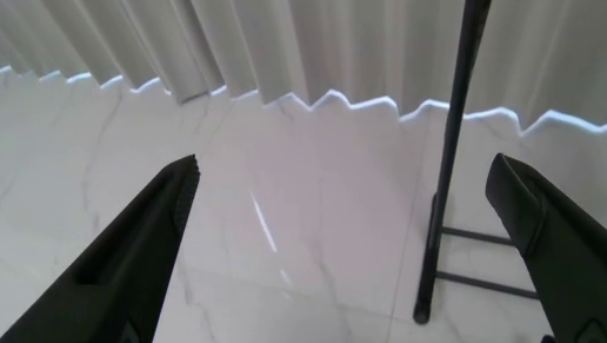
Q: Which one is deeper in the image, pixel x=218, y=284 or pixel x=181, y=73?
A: Pixel x=181, y=73
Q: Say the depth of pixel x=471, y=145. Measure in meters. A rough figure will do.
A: About 1.3m
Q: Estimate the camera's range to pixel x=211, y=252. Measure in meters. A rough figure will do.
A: About 1.2m
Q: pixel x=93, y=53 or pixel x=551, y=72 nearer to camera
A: Pixel x=551, y=72
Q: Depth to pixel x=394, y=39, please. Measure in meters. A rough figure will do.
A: About 1.2m
